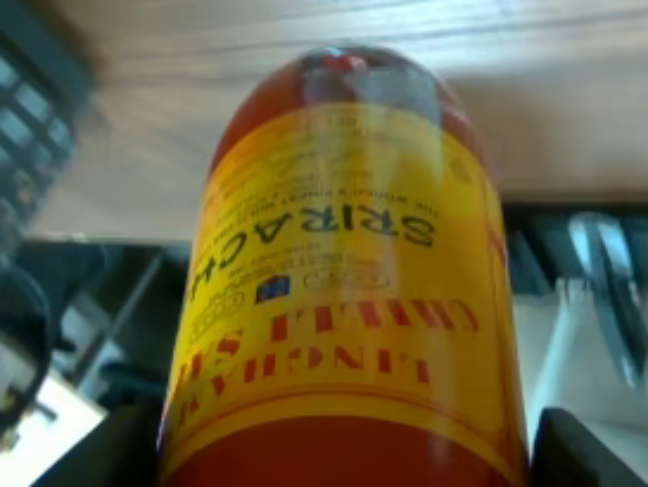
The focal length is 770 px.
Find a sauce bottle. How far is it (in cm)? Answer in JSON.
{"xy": [342, 481], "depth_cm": 7.3}
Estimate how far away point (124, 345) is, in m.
2.468
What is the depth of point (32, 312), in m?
1.891
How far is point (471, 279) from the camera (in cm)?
9.7
